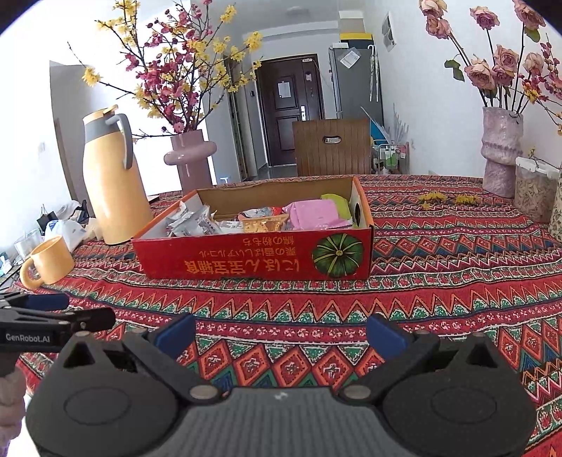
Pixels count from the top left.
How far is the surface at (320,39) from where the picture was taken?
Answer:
331.9 cm.
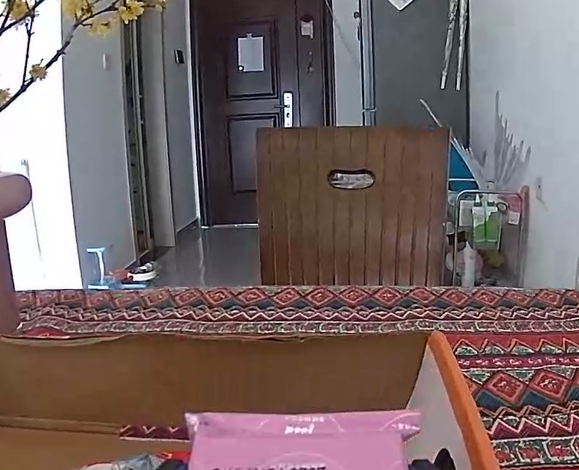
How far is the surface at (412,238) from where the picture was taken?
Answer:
112.8 cm.
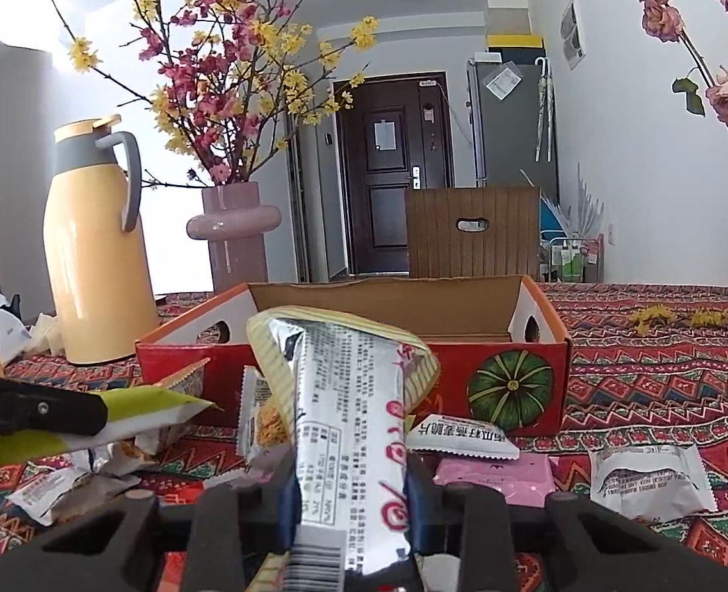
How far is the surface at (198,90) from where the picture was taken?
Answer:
57.7 cm.
